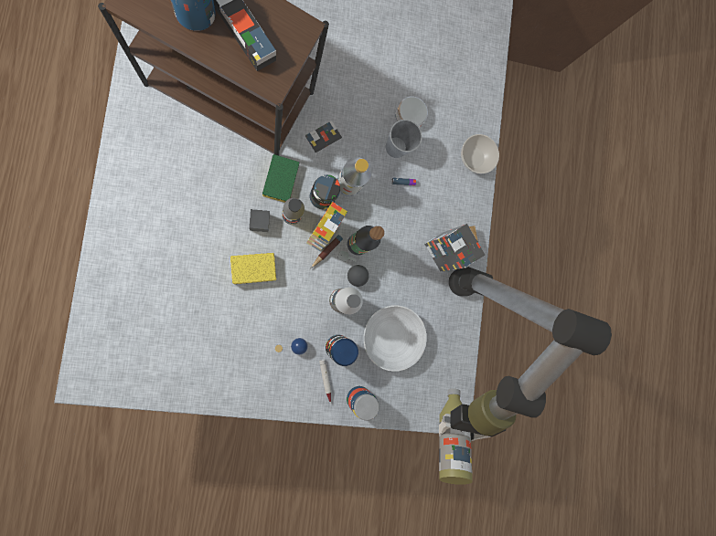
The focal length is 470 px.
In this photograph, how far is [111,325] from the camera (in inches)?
44.40

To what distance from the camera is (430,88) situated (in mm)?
1323

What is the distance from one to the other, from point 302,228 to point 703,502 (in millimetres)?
2389

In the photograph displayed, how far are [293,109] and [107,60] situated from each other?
1.107m

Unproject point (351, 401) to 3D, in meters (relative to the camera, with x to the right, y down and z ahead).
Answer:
(-0.015, 0.329, 1.153)

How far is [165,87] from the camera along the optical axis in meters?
1.173

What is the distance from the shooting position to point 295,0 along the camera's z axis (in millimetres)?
1265

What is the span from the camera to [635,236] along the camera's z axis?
2.254 m

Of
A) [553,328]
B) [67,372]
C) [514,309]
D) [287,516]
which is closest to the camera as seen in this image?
[553,328]

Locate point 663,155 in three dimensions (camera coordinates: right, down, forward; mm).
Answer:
(1509, -555, 2314)

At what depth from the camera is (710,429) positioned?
2.267 meters

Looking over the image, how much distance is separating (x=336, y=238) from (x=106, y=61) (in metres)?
1.350

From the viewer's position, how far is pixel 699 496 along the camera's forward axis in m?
2.232

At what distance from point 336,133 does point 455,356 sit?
2.267 ft

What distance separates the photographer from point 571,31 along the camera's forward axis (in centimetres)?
191.8

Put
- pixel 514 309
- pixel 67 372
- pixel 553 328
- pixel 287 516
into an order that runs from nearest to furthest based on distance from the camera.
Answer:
pixel 553 328, pixel 514 309, pixel 67 372, pixel 287 516

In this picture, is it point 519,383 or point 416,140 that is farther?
point 416,140

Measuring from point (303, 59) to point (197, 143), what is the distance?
41.2 cm

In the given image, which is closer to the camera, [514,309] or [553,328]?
[553,328]

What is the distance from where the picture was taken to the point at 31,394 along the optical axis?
1725 mm

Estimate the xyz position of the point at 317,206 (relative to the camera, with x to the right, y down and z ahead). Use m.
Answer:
(-0.104, -0.159, 1.218)

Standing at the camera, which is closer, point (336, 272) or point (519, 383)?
point (519, 383)

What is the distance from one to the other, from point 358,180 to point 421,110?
31.9 centimetres
